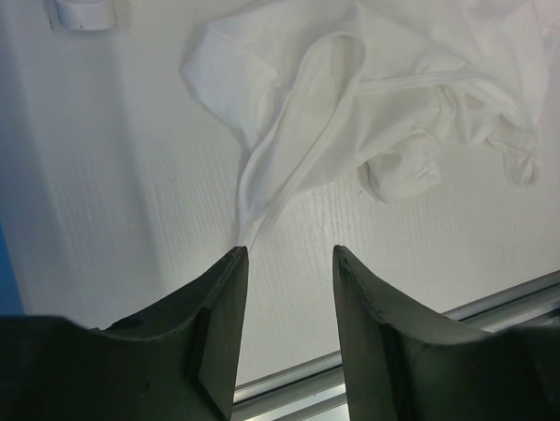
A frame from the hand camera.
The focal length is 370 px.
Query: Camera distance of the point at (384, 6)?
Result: 263 mm
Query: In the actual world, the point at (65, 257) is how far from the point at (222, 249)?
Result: 103 mm
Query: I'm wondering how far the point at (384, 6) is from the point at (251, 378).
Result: 299 mm
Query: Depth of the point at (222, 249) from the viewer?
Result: 269 mm
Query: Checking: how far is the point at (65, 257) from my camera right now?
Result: 242 mm
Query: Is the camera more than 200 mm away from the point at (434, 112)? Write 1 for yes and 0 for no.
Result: 1
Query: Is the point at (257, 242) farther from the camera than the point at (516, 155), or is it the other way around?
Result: the point at (516, 155)
